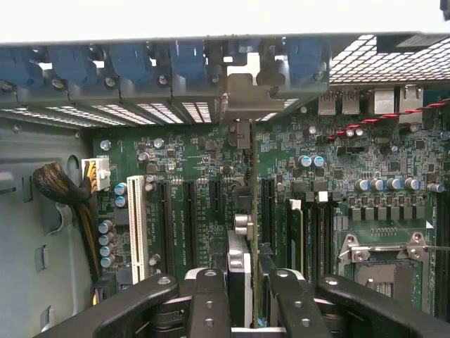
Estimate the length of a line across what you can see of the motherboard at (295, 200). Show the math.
True size ~ 26.6 cm
Endpoints: (111, 185), (438, 212)
Size in the image = sqrt((438 - 111)**2 + (212 - 185)**2) = 328 px
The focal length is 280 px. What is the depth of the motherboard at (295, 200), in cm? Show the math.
Depth = focal length * true size / size in the image = 280 * 26.6 / 328 = 22.7 cm
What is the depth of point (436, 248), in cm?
21.0
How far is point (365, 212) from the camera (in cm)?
21.7
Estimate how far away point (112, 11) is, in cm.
6.6
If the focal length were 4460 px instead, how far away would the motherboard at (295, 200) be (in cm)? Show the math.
Depth = focal length * true size / size in the image = 4460 * 26.6 / 328 = 361.7 cm
